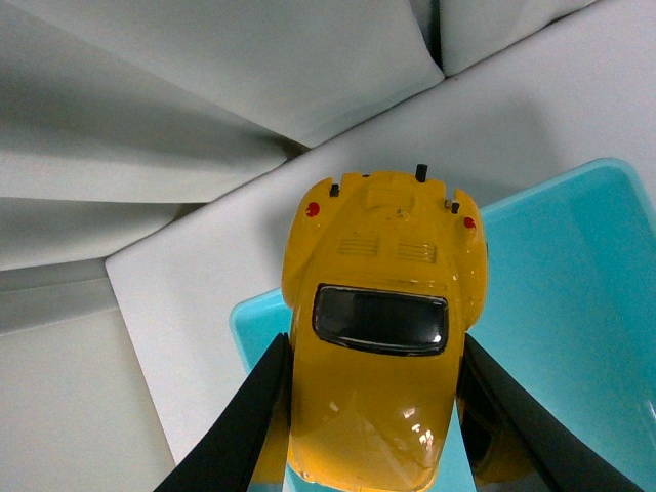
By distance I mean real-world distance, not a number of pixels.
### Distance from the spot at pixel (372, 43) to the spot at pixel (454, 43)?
9.0 centimeters

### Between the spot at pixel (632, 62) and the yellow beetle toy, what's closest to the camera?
the yellow beetle toy

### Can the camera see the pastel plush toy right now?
no

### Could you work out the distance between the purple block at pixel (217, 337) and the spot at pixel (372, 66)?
No purple block in view, so I can't say.

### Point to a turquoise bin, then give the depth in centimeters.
(554, 297), 29.2 centimeters

